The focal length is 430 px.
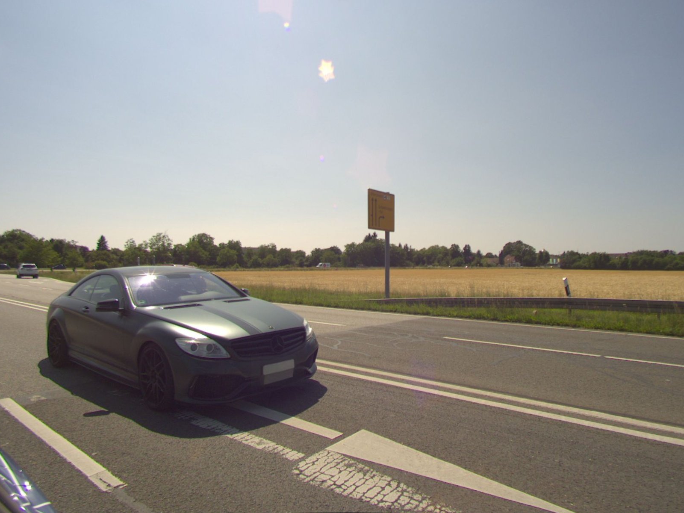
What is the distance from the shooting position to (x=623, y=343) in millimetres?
8195

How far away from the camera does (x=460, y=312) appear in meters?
13.2

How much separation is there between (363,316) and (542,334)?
18.2 ft

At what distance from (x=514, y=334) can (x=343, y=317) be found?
5.16 meters

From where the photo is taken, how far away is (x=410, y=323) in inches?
458

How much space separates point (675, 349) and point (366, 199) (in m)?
13.0

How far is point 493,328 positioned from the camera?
1049cm

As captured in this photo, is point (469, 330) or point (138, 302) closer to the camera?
point (138, 302)

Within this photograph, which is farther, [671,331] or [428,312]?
[428,312]

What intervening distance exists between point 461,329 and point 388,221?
434 inches

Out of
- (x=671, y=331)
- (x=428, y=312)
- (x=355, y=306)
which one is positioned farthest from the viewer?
(x=355, y=306)

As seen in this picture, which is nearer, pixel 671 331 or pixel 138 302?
pixel 138 302

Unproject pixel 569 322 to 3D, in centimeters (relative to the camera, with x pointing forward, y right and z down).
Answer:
(1098, 590, 165)

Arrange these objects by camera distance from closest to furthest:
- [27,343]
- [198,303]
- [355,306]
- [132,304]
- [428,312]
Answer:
1. [198,303]
2. [132,304]
3. [27,343]
4. [428,312]
5. [355,306]

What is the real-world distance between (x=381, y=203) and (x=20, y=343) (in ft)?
49.5

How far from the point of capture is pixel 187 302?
5.91 m

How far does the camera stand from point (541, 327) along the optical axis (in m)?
11.0

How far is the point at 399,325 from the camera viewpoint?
11133 mm

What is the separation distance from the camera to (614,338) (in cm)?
906

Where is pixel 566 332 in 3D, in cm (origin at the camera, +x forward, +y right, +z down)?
(983, 520, 171)

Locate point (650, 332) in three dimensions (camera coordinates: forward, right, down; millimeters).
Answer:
(9867, 7170, 1717)

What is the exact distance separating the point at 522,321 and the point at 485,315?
1062 mm

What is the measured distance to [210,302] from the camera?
601cm
